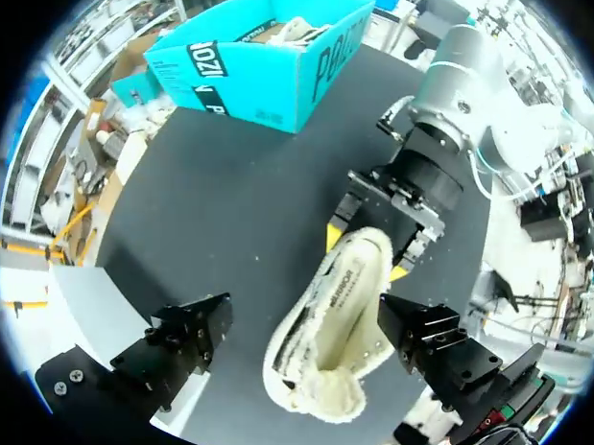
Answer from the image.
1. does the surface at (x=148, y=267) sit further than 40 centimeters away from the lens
no
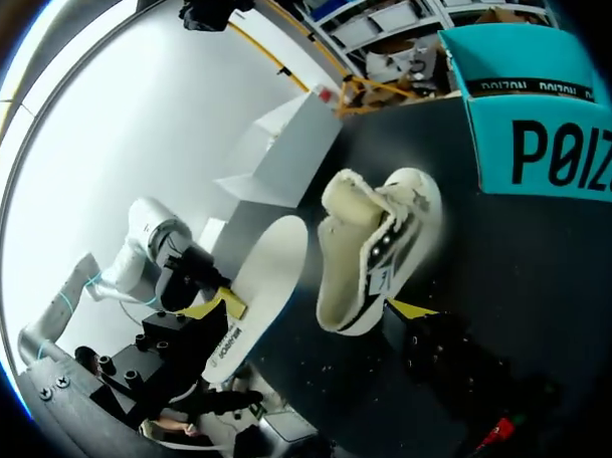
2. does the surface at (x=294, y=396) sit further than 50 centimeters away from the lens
no
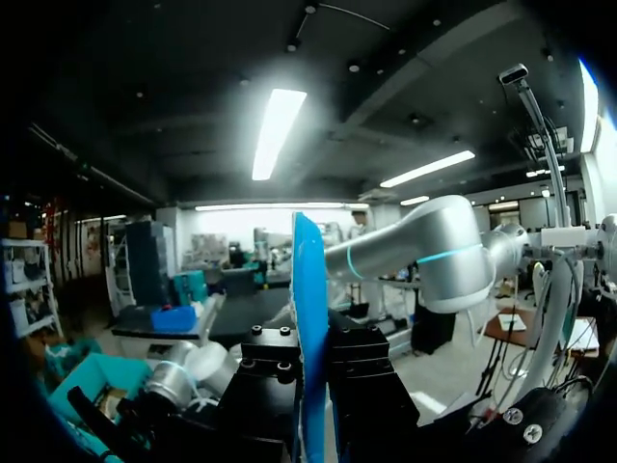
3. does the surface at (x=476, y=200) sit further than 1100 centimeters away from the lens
no
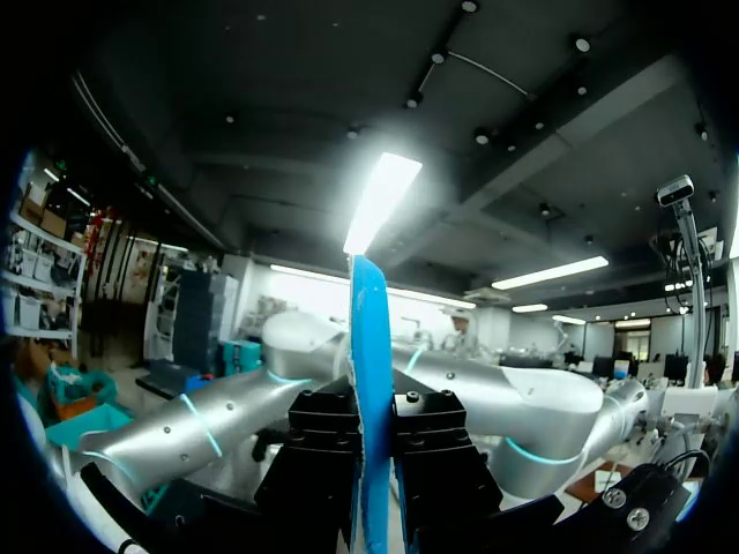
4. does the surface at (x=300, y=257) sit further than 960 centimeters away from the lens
no
